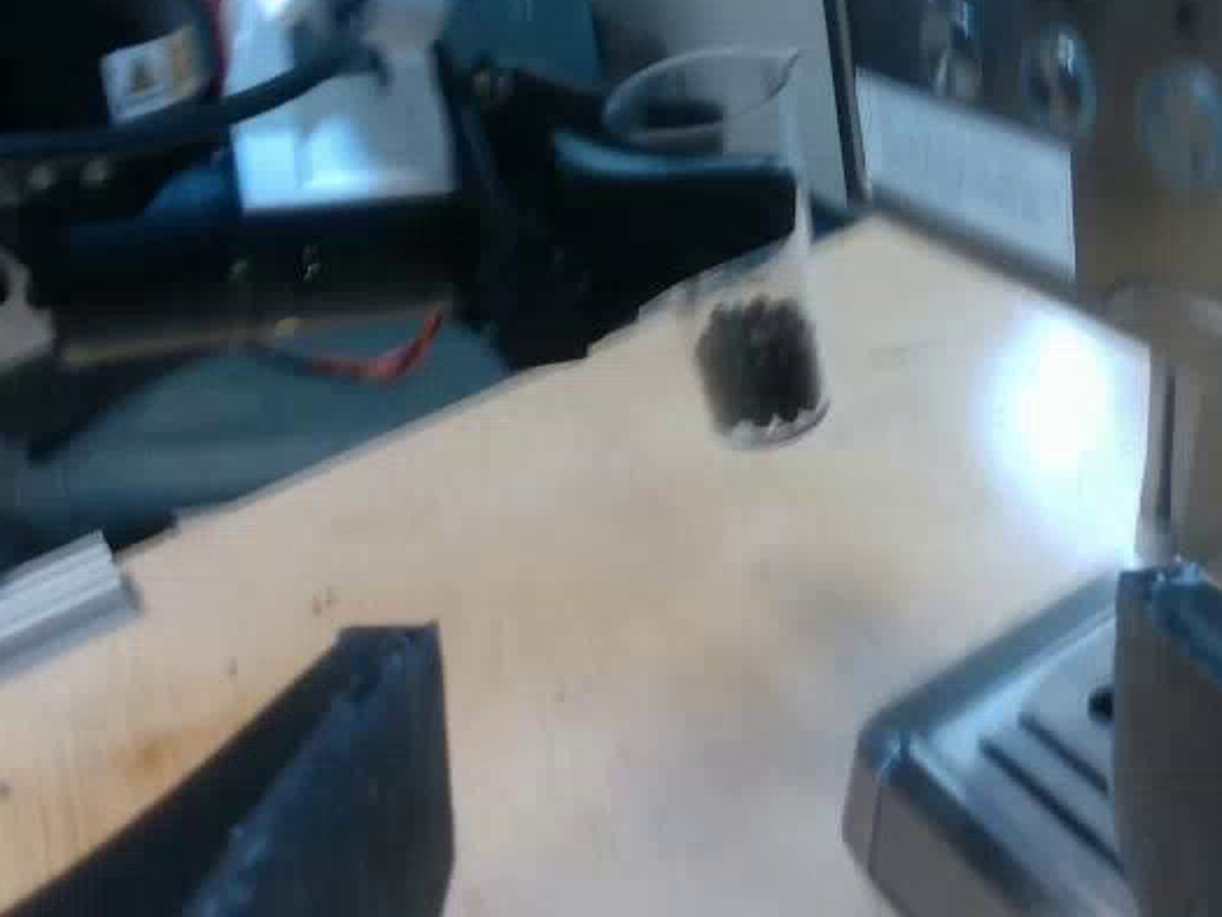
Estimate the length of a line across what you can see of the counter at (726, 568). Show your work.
Actual span ≈ 43.3 cm
Edges: (129, 568), (1092, 568)
Apparent span = 1092 - 129 = 963 px
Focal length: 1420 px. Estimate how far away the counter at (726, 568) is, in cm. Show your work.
Distance = focal length * actual span / apparent span = 1420 * 43.3 / 963 = 63.8 cm
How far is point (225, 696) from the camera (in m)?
0.580
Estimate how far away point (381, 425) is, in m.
1.197
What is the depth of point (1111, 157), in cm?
25.7
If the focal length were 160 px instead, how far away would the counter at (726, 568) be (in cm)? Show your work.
Distance = focal length * actual span / apparent span = 160 * 43.3 / 963 = 7.2 cm
